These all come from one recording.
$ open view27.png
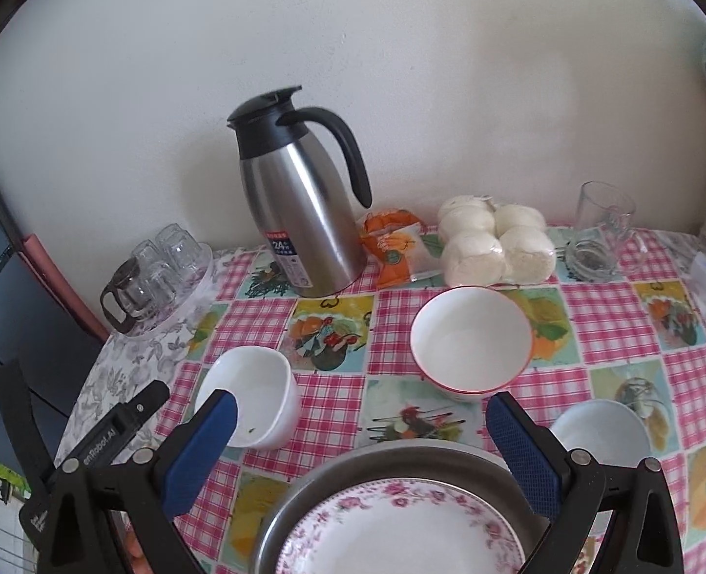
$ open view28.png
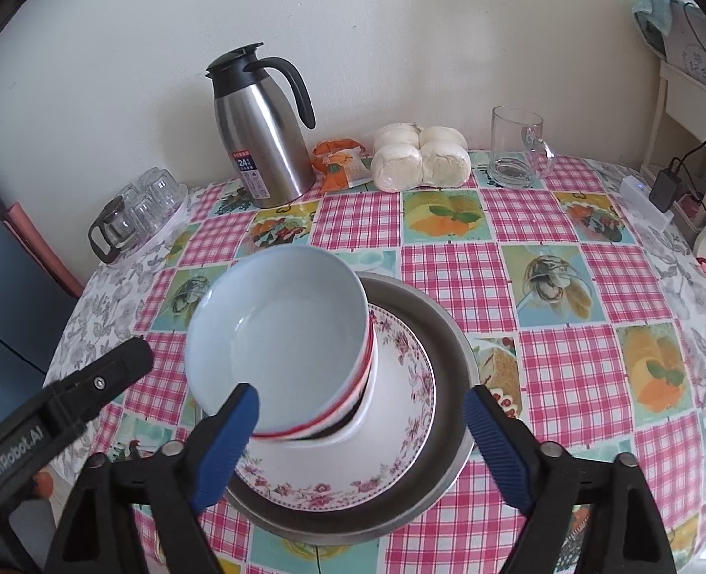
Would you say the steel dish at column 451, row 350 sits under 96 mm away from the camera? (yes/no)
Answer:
no
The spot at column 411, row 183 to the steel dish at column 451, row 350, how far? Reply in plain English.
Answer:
The 3D distance between the spot at column 411, row 183 and the steel dish at column 451, row 350 comes to 288 mm.
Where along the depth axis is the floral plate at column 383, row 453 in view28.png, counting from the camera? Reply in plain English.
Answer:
From the lens, the floral plate at column 383, row 453 in view28.png is about 195 mm away.
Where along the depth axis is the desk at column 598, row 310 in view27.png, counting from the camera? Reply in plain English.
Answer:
From the look of it, the desk at column 598, row 310 in view27.png is 278 mm from the camera.
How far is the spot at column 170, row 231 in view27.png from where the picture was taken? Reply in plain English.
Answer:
The spot at column 170, row 231 in view27.png is at a depth of 555 mm.
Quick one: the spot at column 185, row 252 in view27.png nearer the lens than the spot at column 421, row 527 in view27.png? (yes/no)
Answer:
no
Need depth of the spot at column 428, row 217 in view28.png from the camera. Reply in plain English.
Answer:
The spot at column 428, row 217 in view28.png sits 389 mm from the camera.
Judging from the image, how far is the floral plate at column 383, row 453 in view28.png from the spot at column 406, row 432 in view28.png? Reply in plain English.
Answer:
As the crow flies, the floral plate at column 383, row 453 in view28.png to the spot at column 406, row 432 in view28.png is 23 mm.
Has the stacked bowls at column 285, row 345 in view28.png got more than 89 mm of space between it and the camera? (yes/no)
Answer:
yes
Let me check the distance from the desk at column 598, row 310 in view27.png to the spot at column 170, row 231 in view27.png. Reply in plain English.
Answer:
The distance from the desk at column 598, row 310 in view27.png to the spot at column 170, row 231 in view27.png is 764 mm.
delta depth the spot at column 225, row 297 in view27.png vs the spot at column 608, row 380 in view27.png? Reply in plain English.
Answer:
Relative to the camera, the spot at column 225, row 297 in view27.png is deeper than the spot at column 608, row 380 in view27.png by 267 mm.
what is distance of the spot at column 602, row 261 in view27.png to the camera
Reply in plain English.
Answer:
The distance between the lens and the spot at column 602, row 261 in view27.png is 298 mm.
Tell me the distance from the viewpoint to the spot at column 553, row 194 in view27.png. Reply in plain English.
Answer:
The spot at column 553, row 194 in view27.png lies at roughly 407 mm from the camera.
